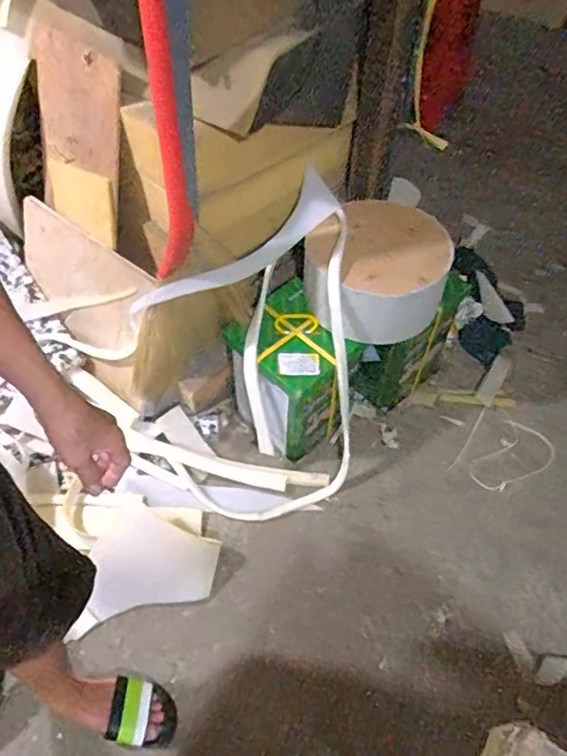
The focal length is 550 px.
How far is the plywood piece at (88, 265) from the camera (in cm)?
125.2
